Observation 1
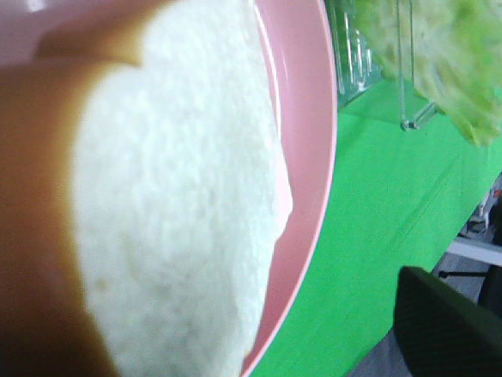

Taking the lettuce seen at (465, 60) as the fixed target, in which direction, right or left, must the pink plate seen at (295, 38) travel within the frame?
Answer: right
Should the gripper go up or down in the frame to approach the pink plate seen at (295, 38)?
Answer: up
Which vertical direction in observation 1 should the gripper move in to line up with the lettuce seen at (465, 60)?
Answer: up
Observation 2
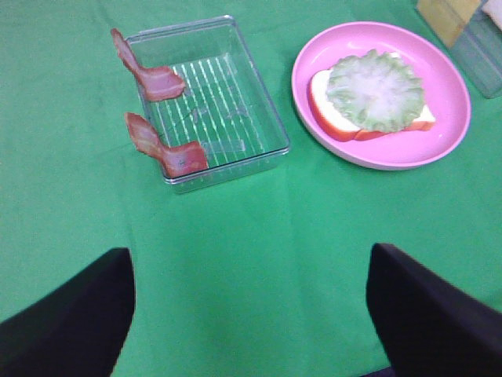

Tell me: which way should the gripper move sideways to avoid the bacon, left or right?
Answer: right
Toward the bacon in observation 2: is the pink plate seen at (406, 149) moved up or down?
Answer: up
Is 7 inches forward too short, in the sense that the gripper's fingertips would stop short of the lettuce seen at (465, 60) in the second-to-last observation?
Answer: No.
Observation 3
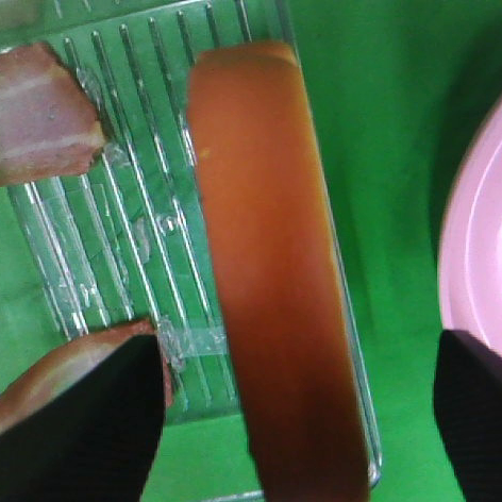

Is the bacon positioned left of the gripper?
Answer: Yes.
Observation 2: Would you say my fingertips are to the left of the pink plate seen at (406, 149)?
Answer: Yes.
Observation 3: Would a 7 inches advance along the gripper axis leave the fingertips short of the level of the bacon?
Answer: No.
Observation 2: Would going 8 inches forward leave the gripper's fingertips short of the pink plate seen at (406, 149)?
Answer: Yes.
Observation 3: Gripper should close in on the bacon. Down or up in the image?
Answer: up
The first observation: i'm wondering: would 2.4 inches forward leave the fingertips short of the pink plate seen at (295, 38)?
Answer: Yes.
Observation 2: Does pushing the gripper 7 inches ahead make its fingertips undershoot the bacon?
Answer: Yes.
